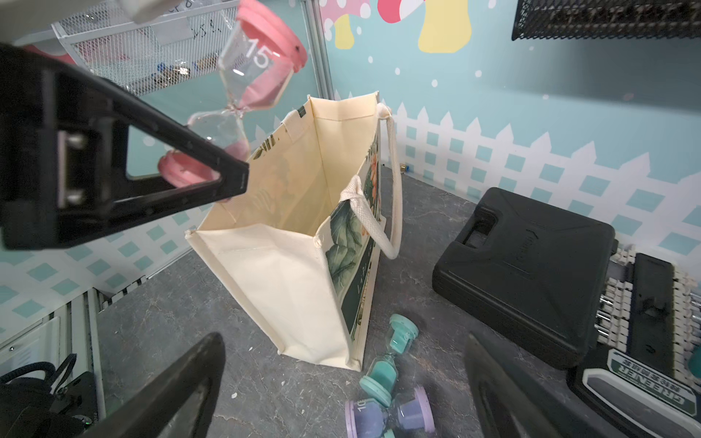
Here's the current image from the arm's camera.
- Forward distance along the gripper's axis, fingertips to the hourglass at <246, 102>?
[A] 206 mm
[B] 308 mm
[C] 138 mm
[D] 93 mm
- D
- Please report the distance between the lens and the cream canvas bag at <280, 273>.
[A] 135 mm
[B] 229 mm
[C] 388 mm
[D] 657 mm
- B
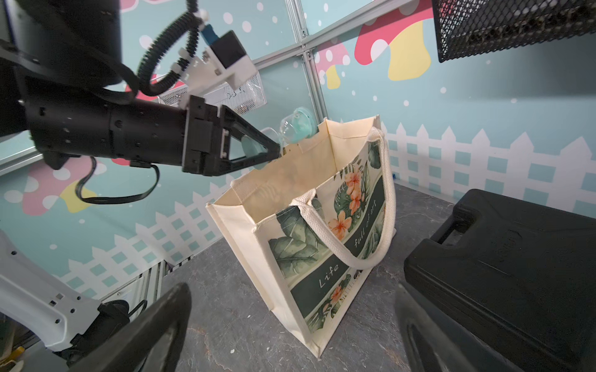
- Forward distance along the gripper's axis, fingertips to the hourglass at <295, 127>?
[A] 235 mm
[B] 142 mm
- A
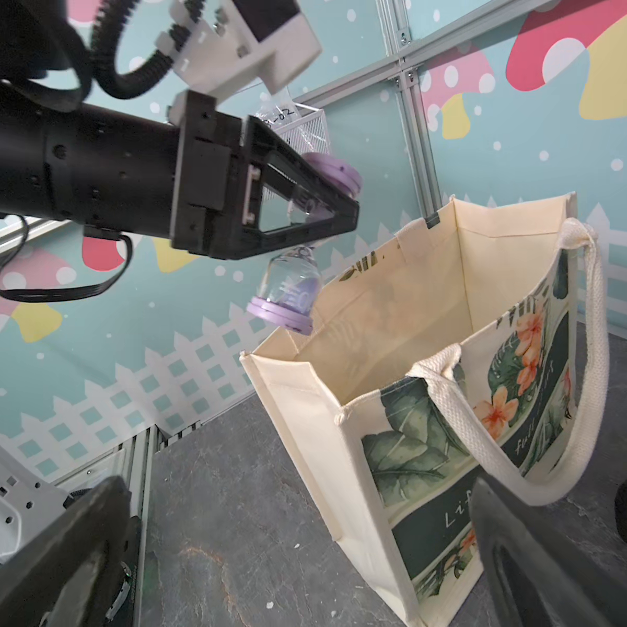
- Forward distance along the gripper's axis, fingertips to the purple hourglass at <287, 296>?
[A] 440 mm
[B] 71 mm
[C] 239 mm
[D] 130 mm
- D
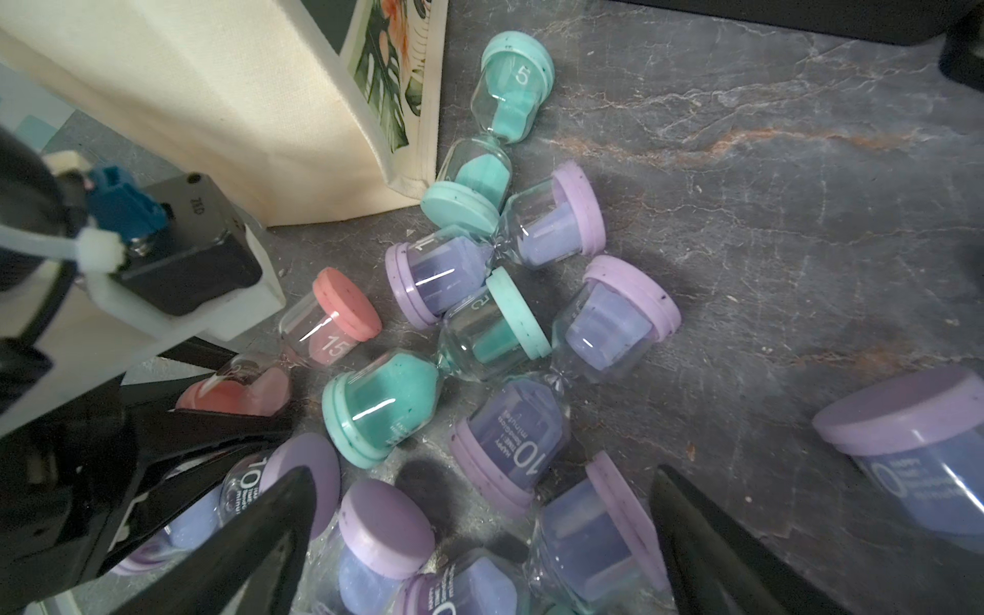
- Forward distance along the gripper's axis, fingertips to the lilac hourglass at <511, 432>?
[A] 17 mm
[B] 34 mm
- B
